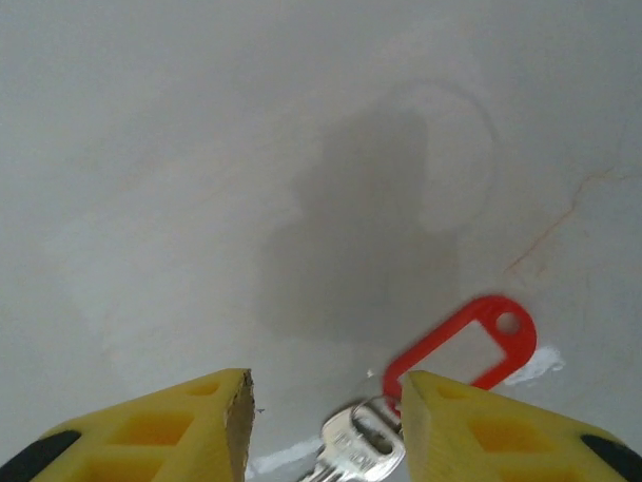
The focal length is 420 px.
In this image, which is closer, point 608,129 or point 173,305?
point 608,129

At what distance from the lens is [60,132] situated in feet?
0.403

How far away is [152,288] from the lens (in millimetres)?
130

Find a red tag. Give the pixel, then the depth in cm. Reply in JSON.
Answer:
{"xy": [466, 345], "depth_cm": 12.1}

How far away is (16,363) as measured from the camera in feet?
0.464

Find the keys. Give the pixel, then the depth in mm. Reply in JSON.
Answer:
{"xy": [355, 452], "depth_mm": 133}

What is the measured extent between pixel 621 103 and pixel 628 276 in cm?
4.6

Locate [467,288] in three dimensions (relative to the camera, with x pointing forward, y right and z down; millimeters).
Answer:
(118, 42, 14)

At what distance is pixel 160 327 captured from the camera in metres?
0.132

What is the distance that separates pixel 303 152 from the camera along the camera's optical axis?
116mm

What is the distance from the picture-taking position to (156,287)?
5.09 inches

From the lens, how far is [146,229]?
126mm

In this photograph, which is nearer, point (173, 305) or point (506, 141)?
point (506, 141)

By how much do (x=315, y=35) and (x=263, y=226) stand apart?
0.054m

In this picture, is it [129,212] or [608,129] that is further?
[129,212]

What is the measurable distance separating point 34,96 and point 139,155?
0.119 ft

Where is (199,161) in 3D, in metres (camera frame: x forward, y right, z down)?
(0.120, -0.035, -0.023)

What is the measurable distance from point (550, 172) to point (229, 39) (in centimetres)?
9.3

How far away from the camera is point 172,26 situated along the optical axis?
113 mm
